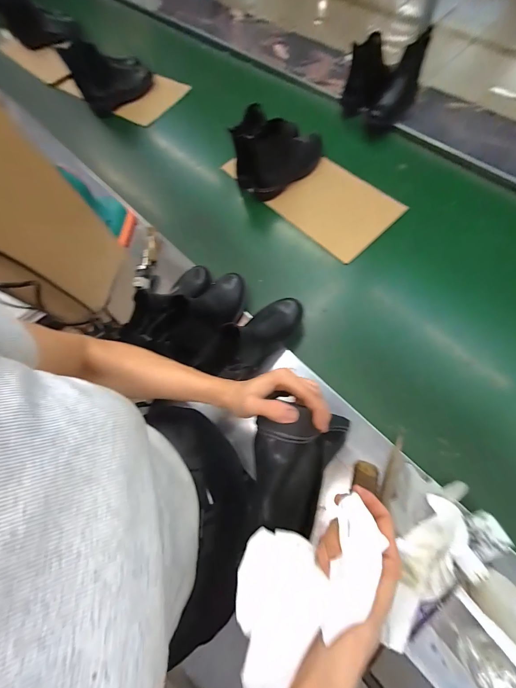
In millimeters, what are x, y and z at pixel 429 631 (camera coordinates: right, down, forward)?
(275, 447, 457)

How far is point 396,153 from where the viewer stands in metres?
0.79

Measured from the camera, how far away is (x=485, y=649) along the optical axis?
399mm

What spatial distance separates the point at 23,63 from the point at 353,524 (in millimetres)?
2154

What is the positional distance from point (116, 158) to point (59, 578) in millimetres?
1518

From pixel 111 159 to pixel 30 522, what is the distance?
1.52 metres

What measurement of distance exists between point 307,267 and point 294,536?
24.27 inches

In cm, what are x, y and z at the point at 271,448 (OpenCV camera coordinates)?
(1.9, 11.9, 33.8)

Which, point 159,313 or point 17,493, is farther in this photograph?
point 159,313

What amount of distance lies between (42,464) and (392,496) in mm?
523

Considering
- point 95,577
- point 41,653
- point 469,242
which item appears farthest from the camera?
point 469,242

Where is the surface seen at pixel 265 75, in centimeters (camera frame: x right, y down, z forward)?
(3.6, -110.9, 104.7)

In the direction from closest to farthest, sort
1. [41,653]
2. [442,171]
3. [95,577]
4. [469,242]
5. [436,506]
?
[41,653], [95,577], [436,506], [469,242], [442,171]

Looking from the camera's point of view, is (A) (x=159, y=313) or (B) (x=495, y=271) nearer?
(A) (x=159, y=313)

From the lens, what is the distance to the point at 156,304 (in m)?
0.53

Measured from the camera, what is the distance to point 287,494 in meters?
0.36

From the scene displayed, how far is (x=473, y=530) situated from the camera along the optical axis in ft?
1.45

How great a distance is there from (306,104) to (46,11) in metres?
1.72

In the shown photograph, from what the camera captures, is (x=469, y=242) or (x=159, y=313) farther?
(x=469, y=242)

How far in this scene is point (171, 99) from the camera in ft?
3.46

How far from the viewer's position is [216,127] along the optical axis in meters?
1.13

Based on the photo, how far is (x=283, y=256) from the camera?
0.81 metres

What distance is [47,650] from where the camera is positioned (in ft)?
0.53
